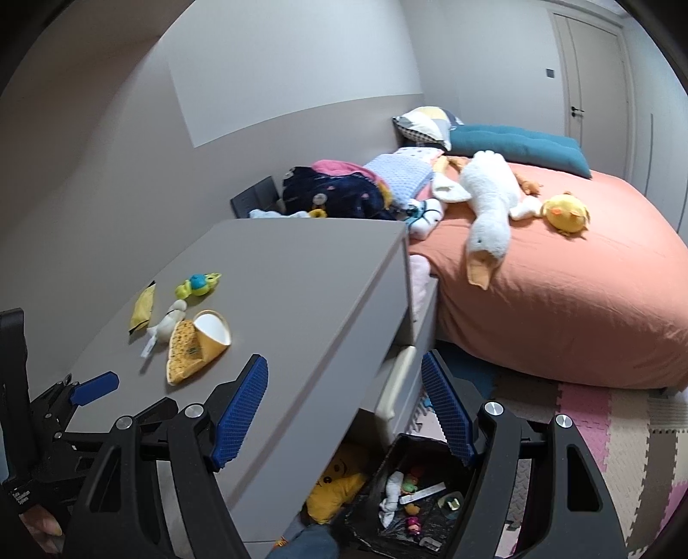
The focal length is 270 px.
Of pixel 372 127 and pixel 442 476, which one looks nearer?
pixel 442 476

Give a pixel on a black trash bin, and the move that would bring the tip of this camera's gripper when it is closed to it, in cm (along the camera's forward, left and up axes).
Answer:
[412,499], offset (47.0, -20.7, -60.5)

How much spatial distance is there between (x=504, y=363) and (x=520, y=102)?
8.395 feet

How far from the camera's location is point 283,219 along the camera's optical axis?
1.760 ft

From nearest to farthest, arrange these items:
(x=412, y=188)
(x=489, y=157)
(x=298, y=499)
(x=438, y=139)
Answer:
(x=298, y=499), (x=412, y=188), (x=489, y=157), (x=438, y=139)

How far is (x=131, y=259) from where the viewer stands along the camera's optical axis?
43.9 cm

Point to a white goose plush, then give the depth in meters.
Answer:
(486, 214), 0.750 meters

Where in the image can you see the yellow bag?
(193, 344)

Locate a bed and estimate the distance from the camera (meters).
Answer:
(559, 293), 0.594 meters

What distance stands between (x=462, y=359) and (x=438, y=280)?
420 millimetres

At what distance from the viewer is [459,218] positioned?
907 mm

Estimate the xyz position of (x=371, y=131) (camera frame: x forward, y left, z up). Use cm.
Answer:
(127.2, -15.0, 87.5)

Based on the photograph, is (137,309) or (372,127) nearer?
(137,309)

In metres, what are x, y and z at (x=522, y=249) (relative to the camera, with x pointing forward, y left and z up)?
(0.714, -0.581, 0.131)

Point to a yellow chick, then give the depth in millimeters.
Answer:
(565, 212), 699 millimeters

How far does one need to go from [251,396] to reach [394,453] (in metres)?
0.66

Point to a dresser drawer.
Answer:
(404, 379)

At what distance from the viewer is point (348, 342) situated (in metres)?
0.29

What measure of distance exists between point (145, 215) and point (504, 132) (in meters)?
2.10

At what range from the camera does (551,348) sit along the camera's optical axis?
67.5 centimetres

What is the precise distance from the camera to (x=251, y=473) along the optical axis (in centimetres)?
17.3

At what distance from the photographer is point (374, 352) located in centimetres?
38.6

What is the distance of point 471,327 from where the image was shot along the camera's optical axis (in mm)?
802
